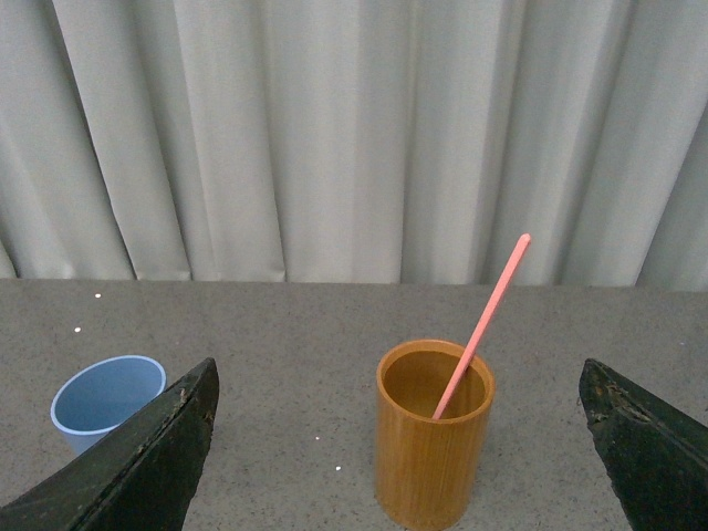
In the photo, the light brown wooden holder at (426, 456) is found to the right of the gripper.
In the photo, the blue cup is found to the left of the gripper.
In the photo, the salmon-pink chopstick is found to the right of the gripper.
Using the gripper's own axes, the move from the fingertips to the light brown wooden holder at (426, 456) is 4.0 cm to the right, 18.6 cm down and 11.7 cm forward.
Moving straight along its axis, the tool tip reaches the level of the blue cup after 16.9 cm.
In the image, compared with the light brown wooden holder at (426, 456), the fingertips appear higher.
